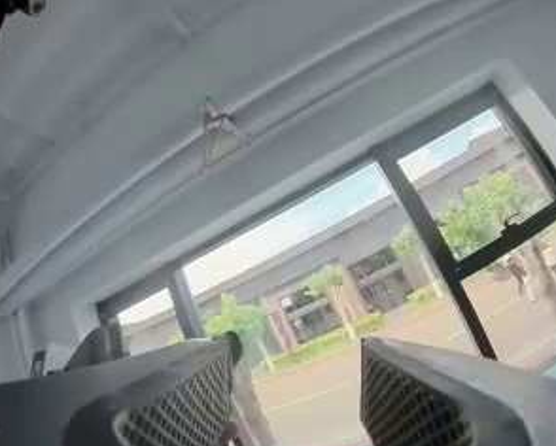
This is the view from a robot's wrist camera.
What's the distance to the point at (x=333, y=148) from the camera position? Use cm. 135.8 cm.
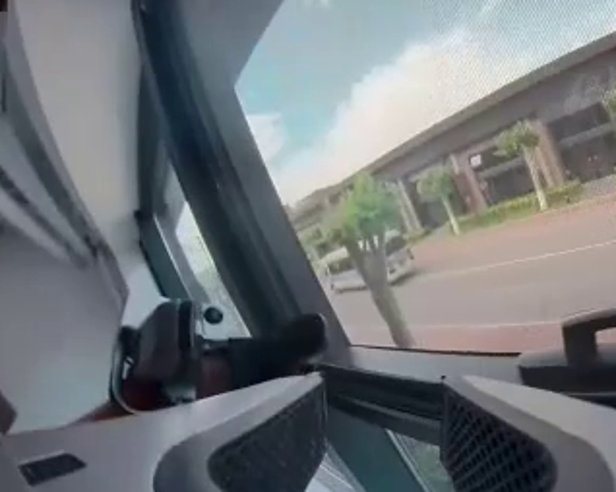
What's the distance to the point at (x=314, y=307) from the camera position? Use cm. 44.1 cm.
